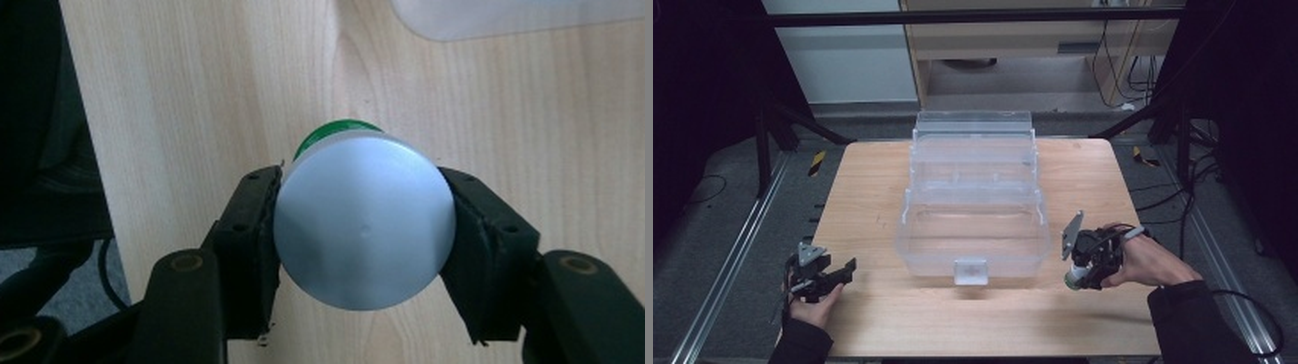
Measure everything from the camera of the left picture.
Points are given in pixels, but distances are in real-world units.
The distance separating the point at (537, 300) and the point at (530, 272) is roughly five millimetres.
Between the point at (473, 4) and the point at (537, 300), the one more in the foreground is the point at (537, 300).
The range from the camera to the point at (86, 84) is one hundred ninety millimetres.
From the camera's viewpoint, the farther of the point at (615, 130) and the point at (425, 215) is the point at (615, 130).
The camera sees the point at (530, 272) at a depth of seventy-two millimetres.
